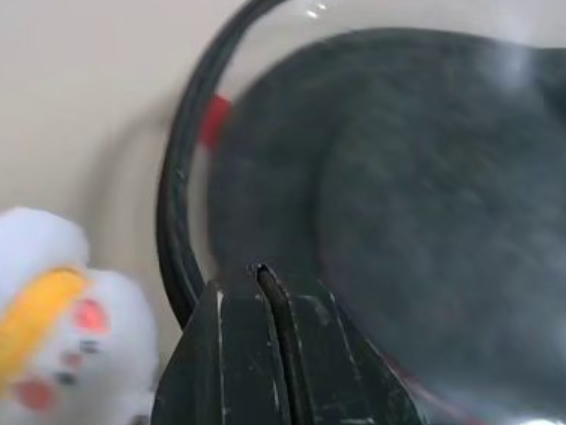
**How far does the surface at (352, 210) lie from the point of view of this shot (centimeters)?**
18.2 cm.

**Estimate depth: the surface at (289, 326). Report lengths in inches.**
2.9 in.

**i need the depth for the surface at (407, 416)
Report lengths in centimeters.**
6.7 cm.

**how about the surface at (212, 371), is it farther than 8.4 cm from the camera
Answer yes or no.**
No.

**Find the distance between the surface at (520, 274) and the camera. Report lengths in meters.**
0.175 m.

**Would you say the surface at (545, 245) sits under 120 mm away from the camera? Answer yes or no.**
No.

